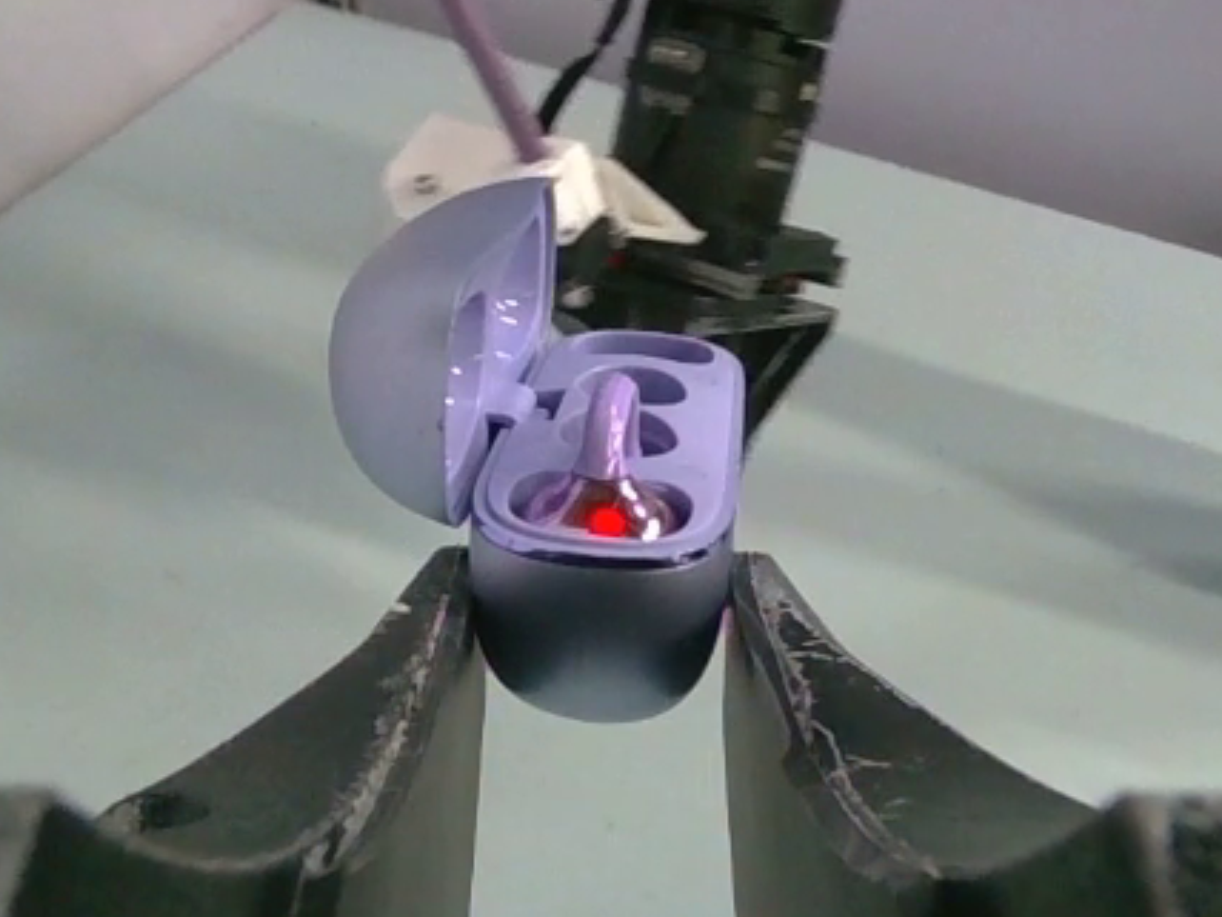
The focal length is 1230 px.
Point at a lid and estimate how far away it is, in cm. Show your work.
Position in the image: (438, 352)
Endpoints: (337, 306), (531, 363)
Span in pixels = √((531 - 337)² + (363 - 306)²) = 202 px
True span ≈ 2.1 cm
Depth = focal length × true span / span in pixels = 1230 × 2.1 / 202 = 12.8 cm
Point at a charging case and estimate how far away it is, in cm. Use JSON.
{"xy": [603, 609], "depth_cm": 12.0}
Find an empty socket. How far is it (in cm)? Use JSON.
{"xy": [658, 387], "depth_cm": 13.9}
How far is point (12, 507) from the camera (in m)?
0.53
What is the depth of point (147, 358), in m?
0.61
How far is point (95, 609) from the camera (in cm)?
49.9
